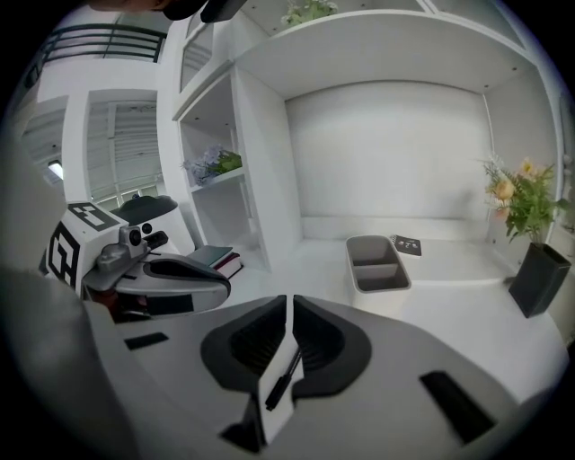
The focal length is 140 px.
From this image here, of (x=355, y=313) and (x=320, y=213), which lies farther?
(x=320, y=213)

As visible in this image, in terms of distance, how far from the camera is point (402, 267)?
0.179 m

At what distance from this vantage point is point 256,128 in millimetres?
259

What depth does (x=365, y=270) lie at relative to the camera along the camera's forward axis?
21.0 centimetres

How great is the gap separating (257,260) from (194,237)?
0.948 m

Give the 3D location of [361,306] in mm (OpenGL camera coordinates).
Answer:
(109, -118, -176)

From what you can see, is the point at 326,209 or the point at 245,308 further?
the point at 326,209

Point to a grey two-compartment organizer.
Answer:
(377, 263)

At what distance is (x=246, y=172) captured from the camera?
25.7 cm

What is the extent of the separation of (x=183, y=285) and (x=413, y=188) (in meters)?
0.543

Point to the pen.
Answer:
[280, 387]

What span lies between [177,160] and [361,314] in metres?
1.300

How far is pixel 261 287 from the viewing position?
0.297 metres

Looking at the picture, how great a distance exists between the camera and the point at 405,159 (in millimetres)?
299

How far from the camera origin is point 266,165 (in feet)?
0.990

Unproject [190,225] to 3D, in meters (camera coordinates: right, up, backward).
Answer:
(-0.847, 0.029, -1.009)

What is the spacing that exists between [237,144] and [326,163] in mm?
391

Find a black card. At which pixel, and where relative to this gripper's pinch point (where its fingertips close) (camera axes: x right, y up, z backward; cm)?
(406, 245), offset (32.6, 0.8, -19.7)

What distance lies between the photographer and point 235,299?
26.7cm

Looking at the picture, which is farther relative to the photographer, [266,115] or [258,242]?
[258,242]
